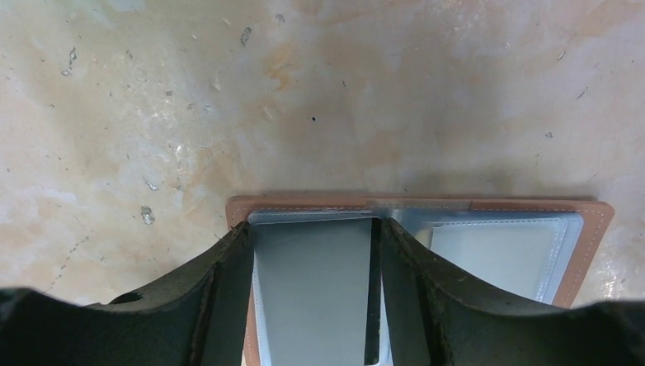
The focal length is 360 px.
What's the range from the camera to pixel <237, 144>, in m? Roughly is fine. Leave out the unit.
0.14
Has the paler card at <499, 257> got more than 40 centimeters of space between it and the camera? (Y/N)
N
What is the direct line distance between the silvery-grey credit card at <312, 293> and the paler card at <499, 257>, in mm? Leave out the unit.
84
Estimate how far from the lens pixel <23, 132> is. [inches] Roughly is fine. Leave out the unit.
5
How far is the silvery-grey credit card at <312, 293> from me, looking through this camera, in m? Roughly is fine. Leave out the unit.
0.16
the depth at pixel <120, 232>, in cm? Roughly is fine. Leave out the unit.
15
